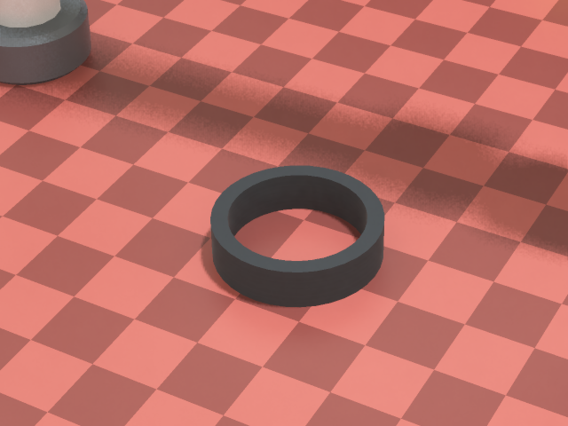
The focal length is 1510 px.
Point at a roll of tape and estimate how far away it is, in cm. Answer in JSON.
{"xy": [305, 274], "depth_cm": 78.4}
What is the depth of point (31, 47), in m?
0.953
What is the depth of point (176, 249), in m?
0.837
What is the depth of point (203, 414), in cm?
73.6
